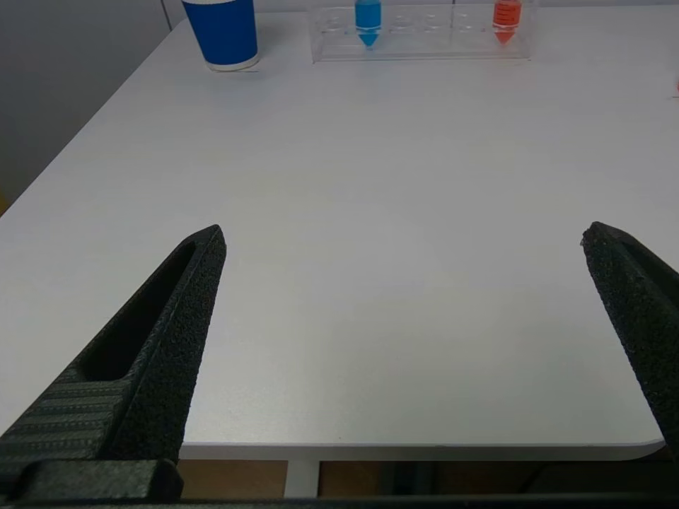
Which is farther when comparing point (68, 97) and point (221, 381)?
point (68, 97)

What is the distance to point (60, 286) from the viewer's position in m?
0.305

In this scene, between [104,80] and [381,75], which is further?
[104,80]

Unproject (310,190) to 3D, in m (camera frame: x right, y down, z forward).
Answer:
(-0.022, -0.049, 0.354)

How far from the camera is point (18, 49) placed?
72.6 cm

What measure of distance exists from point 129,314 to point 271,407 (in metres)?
0.156

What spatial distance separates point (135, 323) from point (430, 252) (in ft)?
0.758

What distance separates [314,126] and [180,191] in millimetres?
132

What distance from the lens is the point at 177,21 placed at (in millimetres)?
682

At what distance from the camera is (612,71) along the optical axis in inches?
17.83

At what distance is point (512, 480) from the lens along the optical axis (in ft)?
0.738

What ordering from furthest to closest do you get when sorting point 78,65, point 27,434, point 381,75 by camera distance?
point 78,65 > point 381,75 > point 27,434

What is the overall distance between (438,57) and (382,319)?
35.3 cm

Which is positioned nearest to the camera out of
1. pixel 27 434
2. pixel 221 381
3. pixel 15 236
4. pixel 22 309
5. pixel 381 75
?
pixel 27 434

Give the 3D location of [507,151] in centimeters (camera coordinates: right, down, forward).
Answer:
(14.1, -8.6, 37.0)

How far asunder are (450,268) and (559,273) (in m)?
0.068

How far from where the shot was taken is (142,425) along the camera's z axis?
7.8 centimetres

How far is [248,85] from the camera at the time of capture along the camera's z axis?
48.2 cm

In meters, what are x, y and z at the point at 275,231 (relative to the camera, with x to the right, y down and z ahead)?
(-0.044, -0.016, 0.325)

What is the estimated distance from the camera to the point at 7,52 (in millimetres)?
733

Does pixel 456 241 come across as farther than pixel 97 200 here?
No

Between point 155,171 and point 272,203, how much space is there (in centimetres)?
11.4

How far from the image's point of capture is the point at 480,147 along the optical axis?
0.377 metres
